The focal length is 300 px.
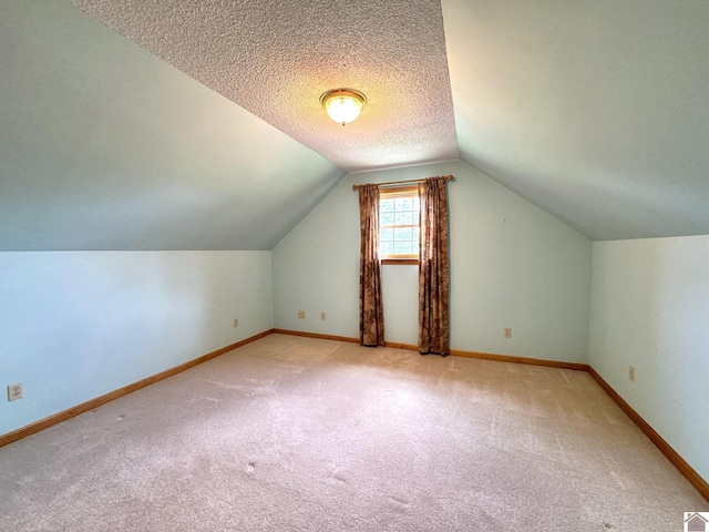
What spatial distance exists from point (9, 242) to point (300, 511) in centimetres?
245

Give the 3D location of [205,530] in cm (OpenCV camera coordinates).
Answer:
(-68, 120, 135)

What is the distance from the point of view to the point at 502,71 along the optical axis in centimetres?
134

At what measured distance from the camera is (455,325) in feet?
11.7

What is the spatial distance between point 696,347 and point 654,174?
1053mm

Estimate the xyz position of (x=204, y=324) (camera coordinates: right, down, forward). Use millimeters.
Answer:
(-1770, 686, 3496)

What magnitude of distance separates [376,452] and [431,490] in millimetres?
407

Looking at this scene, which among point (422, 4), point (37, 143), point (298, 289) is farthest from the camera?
point (298, 289)

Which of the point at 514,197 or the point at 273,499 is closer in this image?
the point at 273,499

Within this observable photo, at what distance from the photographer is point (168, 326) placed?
10.1ft

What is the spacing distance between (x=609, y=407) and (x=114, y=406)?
13.2ft

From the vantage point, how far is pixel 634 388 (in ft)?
7.22

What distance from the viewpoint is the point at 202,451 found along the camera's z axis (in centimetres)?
189

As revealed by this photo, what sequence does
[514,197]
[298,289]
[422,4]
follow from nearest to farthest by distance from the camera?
[422,4]
[514,197]
[298,289]

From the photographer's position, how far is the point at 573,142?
58.7 inches

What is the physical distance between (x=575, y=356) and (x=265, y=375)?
3280mm

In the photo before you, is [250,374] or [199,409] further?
[250,374]

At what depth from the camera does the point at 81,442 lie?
1.98 metres

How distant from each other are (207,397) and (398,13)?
2.99 meters

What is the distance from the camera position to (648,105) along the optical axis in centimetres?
97

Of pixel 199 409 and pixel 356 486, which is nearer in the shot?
pixel 356 486

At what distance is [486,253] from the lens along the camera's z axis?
3.43 metres

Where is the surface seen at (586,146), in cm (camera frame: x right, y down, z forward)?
(113, -58, 145)
